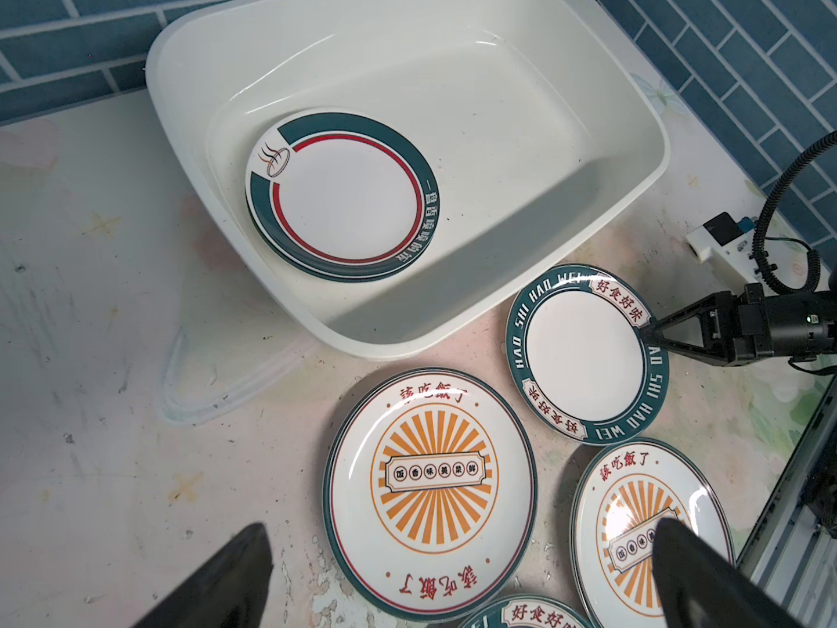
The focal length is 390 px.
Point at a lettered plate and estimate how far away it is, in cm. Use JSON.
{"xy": [430, 479], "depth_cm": 33.4}
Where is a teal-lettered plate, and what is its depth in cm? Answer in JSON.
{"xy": [341, 181], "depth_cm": 37.9}
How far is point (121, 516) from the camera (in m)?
0.270
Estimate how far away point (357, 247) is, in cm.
36.3
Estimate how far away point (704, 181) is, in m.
0.591
